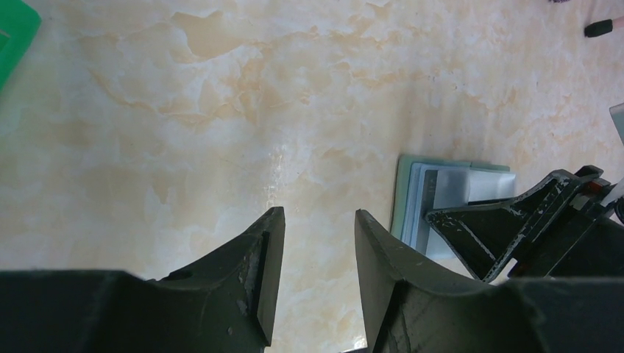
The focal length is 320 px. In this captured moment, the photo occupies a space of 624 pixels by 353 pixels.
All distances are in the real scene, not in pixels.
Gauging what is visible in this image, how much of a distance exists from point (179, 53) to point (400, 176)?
8.15 inches

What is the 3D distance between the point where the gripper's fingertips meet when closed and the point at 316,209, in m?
0.108

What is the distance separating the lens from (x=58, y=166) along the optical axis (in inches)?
6.74

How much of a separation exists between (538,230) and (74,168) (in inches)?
11.60

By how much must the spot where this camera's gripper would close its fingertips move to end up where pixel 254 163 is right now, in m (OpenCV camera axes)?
(-0.045, -0.029, 0.077)

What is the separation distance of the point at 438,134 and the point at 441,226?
0.305ft

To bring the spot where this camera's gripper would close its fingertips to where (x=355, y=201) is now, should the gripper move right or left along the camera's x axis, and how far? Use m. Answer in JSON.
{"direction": "right", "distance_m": 0.033}

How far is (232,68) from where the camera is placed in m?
0.212

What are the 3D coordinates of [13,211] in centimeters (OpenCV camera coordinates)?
(-15.8, 1.8, 16.4)

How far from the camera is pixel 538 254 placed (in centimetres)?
22.6

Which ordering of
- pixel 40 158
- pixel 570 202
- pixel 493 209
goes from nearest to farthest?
pixel 40 158 < pixel 570 202 < pixel 493 209

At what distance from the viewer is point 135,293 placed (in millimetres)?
36

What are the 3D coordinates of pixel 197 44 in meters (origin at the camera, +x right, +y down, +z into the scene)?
(-0.075, -0.083, 0.199)

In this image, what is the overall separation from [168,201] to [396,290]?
0.175m

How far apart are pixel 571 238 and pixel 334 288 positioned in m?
0.177

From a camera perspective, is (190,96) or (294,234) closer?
(190,96)

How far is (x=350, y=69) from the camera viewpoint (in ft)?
0.847

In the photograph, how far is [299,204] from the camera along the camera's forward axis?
0.815 feet

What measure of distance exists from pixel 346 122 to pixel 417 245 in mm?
139

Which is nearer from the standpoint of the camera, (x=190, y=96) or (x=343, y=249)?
(x=190, y=96)

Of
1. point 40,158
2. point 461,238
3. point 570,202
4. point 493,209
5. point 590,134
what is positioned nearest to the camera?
point 40,158

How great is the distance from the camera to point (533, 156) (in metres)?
0.417

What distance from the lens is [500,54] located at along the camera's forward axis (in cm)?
35.5

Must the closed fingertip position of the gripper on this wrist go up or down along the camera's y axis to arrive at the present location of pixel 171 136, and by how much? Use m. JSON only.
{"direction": "up", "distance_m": 0.044}

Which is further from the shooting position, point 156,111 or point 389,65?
point 389,65

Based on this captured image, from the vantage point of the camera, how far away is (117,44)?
0.584ft

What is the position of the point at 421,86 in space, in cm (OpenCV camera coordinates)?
(9.8, -8.5, 30.0)
